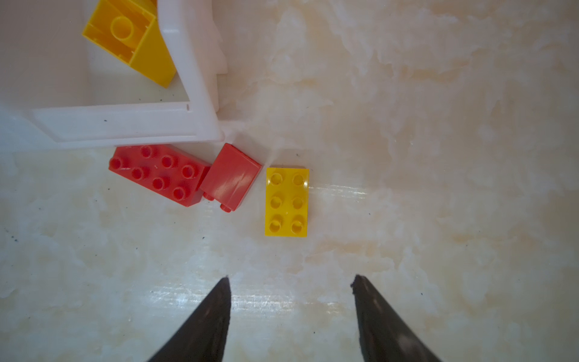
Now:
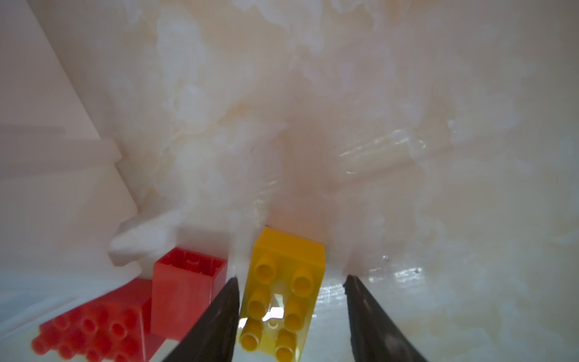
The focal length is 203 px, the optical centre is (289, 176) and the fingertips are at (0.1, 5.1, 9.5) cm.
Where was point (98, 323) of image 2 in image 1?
[173, 162]
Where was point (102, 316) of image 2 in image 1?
[177, 160]
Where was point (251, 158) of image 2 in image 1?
[304, 112]
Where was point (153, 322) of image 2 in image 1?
[204, 181]
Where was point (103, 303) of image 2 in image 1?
[180, 152]
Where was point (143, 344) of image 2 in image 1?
[192, 193]
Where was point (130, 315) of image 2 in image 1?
[195, 168]
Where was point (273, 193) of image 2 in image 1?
[309, 137]
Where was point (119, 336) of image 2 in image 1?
[185, 177]
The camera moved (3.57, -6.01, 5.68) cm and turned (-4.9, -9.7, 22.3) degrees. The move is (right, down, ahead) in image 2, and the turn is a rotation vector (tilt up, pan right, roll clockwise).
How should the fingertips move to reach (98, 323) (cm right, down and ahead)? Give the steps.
Same point in image 1: (173, 162)
Lens distortion: small, but non-square pixels can throw off triangulation
Depth ≈ 9.8 cm
Right of the camera ≈ -9.3 cm
Down from the camera ≈ 6.7 cm
From the fingertips = (right, down, depth) - fingertips = (-9.3, 6.7, 9.8) - (0.1, 5.1, 9.5) = (-9.4, 1.6, 0.3) cm
Between the fingers? no
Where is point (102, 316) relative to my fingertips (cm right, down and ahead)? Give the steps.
Same point in image 1: (177, 160)
Lens distortion: small
Corrected for the turn = (177, 160) rotated by (4.9, 9.7, -22.3) degrees = (216, 179)
Disparity in y = 179 - 316 = -137 px
Pixels from centre = 179 - 176 = 3 px
Depth = (focal length * move down - pixels from centre * move ahead) / disparity = (203 * (-6.01) - 3 * 5.68) / (-137) = (-1220.03 - 17.04) / (-137) = -1237.07 / (-137) = 9.0 cm
Right of the camera ≈ -8.4 cm
Down from the camera ≈ 5.8 cm
From the fingertips = (right, down, depth) - fingertips = (-8.4, 5.8, 9.0) - (0.1, 5.1, 9.5) = (-8.5, 0.7, -0.5) cm
Between the fingers? no
